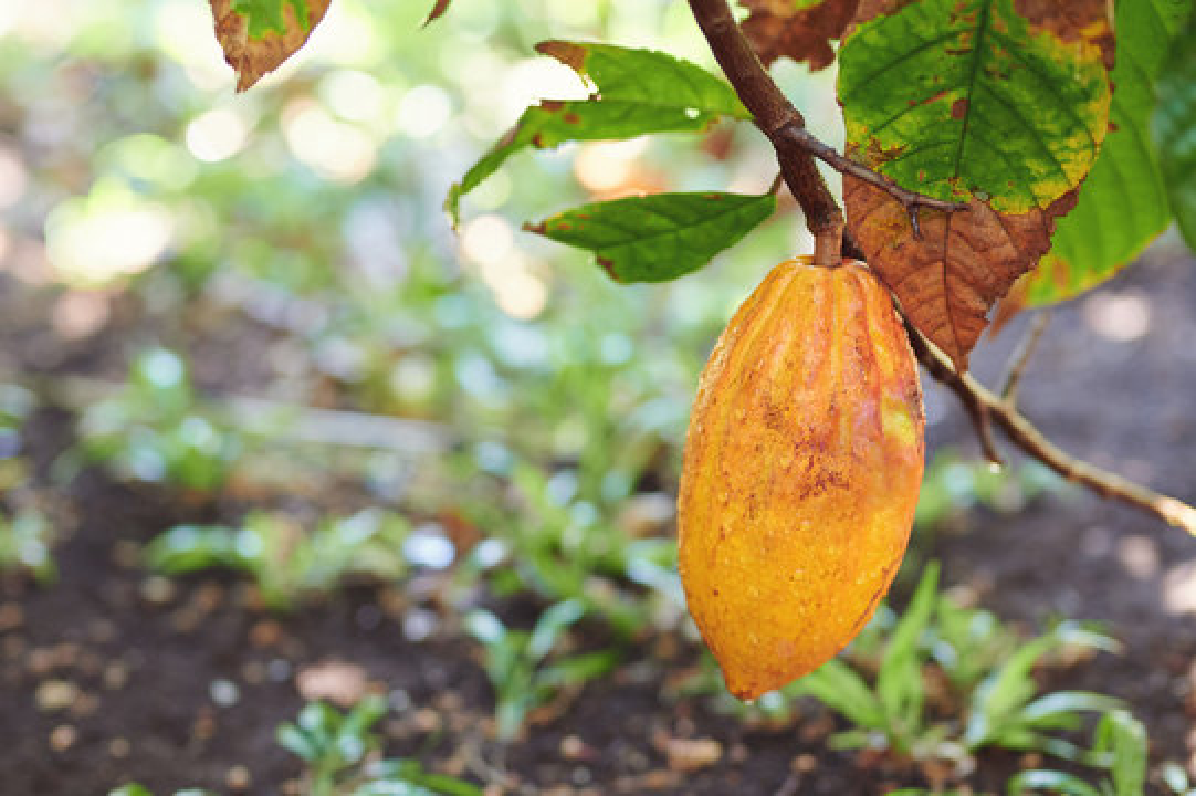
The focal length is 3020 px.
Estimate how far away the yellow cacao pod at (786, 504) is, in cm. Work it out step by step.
Opposite edges: (811, 258), (748, 700)
Actual size ≈ 16.0 cm
Size in the image = √((811 − 748)² + (700 − 258)²) = 446 px
Distance = focal length × actual size / size in the image = 3020 × 16.0 / 446 = 108.3 cm
